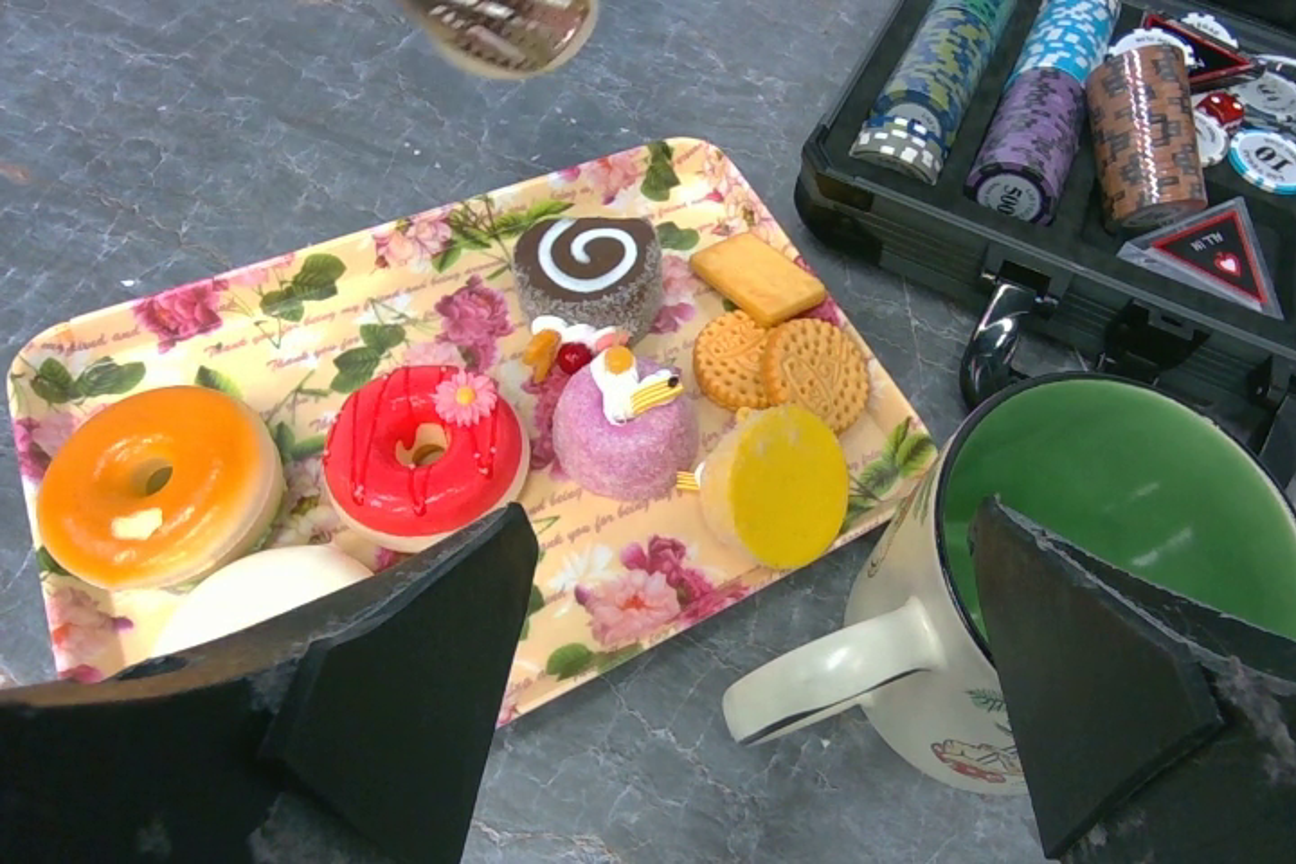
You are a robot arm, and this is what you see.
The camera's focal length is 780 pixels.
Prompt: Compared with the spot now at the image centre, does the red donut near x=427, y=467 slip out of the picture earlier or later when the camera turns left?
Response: later

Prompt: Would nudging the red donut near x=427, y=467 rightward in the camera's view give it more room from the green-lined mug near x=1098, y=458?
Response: no

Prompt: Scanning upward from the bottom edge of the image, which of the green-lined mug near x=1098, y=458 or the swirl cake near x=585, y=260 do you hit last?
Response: the swirl cake

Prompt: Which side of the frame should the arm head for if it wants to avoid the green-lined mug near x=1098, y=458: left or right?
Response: left

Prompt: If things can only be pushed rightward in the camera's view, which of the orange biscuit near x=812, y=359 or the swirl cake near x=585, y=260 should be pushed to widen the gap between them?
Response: the orange biscuit

